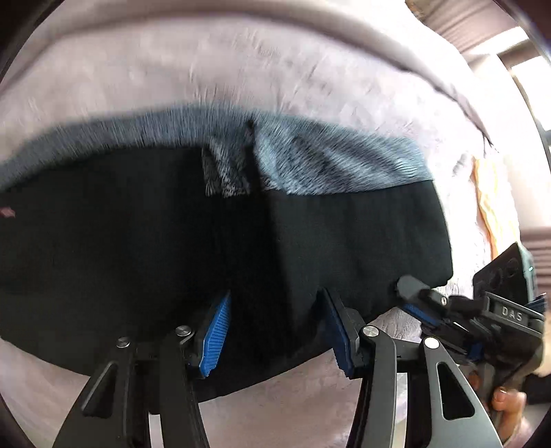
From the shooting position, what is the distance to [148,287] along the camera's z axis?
0.114 m

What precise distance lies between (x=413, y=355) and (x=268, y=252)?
9.9 centimetres

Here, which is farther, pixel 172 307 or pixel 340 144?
pixel 340 144

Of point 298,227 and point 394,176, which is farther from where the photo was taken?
point 394,176

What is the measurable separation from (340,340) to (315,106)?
0.200m

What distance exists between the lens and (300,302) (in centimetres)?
12.8

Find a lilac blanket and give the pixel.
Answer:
[241, 69]

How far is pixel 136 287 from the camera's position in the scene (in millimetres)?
111

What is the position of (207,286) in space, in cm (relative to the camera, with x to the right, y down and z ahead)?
(-4.3, 3.3, 12.5)

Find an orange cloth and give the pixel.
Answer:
(489, 207)

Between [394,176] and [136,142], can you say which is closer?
[136,142]

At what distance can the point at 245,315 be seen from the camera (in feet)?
0.412

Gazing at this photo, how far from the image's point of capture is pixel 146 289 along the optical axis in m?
0.113

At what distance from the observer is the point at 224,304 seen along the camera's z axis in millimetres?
104

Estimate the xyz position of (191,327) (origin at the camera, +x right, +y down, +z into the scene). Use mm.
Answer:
(-37, 40, 80)

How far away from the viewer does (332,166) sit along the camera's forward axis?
0.156 metres

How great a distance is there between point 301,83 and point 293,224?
14.9 centimetres

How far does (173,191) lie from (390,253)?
17.5 cm

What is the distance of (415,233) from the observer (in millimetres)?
179
